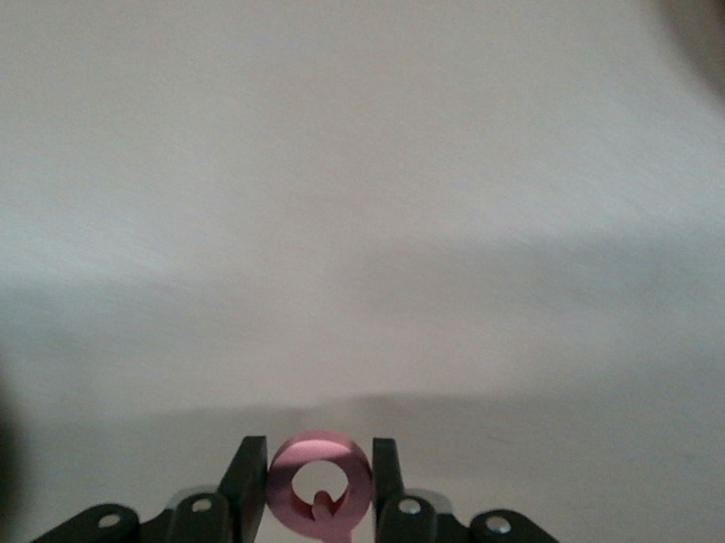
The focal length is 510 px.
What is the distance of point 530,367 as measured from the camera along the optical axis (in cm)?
20.9

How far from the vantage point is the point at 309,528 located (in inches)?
5.90

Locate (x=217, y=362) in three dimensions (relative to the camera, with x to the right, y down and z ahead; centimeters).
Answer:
(-6.0, 3.8, 20.7)

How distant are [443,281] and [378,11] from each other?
0.368 ft

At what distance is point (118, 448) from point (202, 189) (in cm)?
11.4

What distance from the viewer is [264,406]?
20.7cm

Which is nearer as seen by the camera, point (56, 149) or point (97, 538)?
point (97, 538)

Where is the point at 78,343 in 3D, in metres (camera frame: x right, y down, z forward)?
(-0.118, 0.030, 0.205)

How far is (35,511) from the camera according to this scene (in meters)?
0.204

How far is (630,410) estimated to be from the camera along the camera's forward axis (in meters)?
0.211

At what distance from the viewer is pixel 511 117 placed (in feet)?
0.681

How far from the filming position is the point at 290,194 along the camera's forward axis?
0.206m

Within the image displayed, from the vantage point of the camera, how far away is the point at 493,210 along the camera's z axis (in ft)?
0.682

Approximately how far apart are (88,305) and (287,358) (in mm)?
86

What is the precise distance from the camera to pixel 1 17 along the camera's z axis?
203mm

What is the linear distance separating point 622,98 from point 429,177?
0.084m

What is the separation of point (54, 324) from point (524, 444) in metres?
0.202

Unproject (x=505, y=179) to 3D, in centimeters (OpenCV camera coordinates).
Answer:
(5.8, -3.7, 20.8)

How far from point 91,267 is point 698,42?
0.862ft

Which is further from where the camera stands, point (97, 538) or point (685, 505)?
point (685, 505)

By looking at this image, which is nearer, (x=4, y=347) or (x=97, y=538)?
(x=97, y=538)
